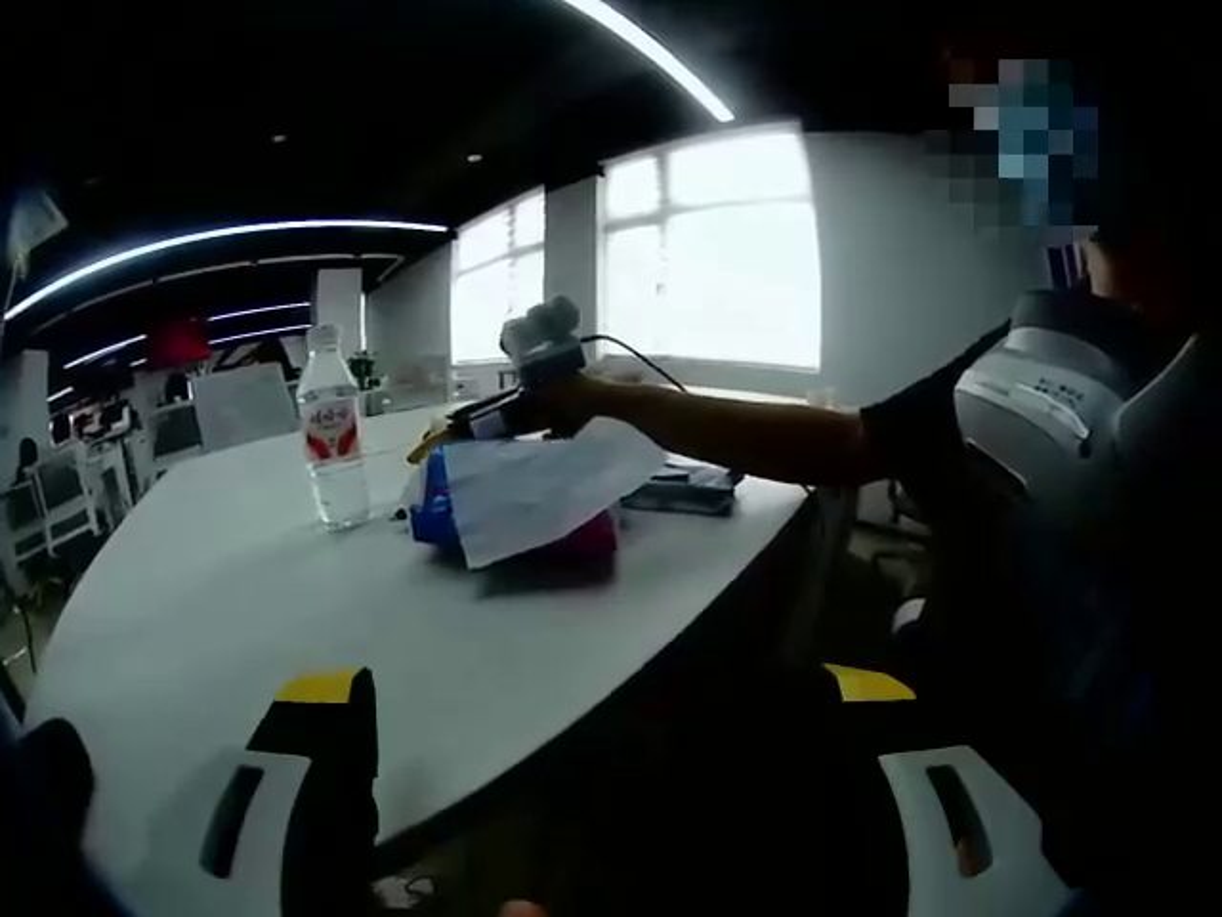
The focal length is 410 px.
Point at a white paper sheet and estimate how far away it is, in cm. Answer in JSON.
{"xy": [520, 495], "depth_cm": 24.8}
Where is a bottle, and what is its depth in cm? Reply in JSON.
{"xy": [329, 396], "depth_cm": 27.0}
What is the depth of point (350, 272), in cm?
428.1
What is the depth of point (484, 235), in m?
3.931
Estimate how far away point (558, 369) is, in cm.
36.8
